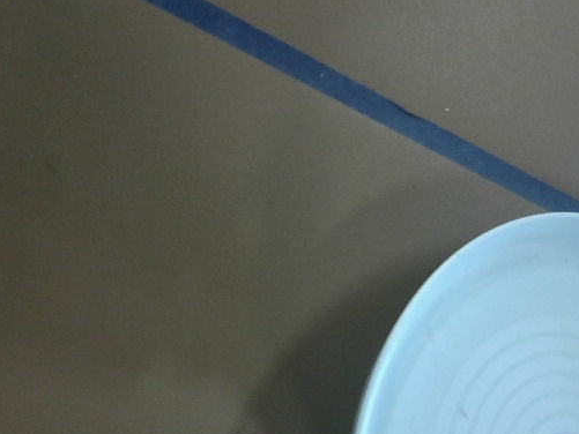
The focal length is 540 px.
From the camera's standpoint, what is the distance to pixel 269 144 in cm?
18.6

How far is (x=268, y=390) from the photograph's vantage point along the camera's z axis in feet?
0.614

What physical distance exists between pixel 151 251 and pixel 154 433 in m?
0.060

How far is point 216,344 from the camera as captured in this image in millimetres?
182

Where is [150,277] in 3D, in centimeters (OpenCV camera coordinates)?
(-4.5, 2.0, 17.8)

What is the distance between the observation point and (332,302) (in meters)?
0.192

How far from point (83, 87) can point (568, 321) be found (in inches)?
7.45

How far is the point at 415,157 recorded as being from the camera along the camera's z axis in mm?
201

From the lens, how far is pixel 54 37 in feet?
0.559

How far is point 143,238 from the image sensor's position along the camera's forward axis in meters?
0.177

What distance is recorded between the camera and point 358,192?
0.195m

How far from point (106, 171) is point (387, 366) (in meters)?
0.110

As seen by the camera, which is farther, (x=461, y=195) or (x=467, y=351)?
(x=461, y=195)

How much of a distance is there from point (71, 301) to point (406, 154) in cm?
12.6

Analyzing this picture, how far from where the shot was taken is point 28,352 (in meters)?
0.170

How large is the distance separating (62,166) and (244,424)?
10.4cm

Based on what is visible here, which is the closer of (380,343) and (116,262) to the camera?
(116,262)

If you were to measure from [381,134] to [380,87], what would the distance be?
0.68 inches

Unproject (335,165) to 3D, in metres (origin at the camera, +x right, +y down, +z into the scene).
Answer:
(0.017, -0.018, 0.192)

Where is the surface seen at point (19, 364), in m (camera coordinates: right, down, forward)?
(-0.084, 0.046, 0.169)
